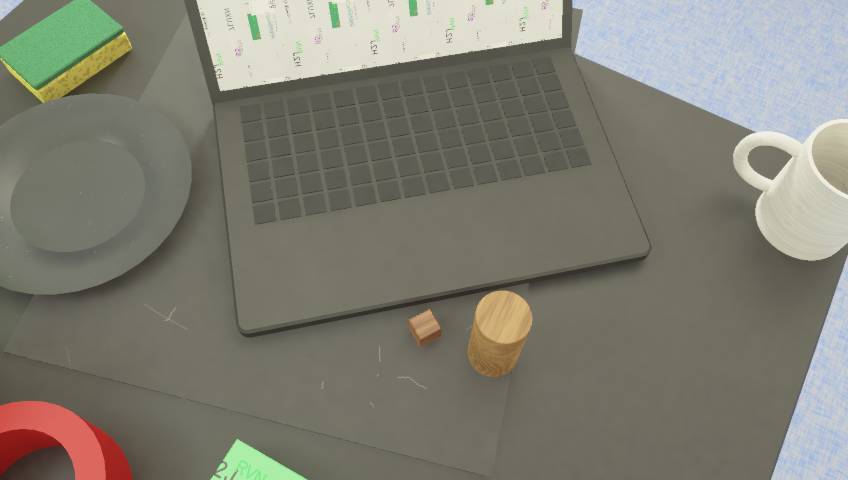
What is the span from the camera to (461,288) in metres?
0.52

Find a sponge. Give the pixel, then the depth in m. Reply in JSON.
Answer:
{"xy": [65, 49], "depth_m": 0.599}

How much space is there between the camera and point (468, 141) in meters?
0.58

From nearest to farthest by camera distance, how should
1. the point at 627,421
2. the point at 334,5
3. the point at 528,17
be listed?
1. the point at 627,421
2. the point at 334,5
3. the point at 528,17

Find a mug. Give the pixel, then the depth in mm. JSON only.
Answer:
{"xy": [801, 192], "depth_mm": 505}

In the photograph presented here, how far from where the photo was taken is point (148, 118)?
1.912ft

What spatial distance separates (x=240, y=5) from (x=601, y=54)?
112.0cm

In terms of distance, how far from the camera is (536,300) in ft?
1.74

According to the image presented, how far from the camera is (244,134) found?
0.58m

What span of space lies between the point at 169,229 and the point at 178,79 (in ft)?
0.51

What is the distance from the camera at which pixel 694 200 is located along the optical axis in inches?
22.57

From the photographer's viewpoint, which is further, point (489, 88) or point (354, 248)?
point (489, 88)

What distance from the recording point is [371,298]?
51.5cm

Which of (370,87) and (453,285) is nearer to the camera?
(453,285)

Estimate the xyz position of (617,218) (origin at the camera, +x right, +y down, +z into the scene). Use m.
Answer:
(0.146, -0.016, 0.549)

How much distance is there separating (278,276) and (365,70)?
0.19 m

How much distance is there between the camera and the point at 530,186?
1.840ft

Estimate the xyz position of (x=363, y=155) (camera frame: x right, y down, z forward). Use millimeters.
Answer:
(-47, -66, 570)

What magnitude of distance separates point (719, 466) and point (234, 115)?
0.44 metres
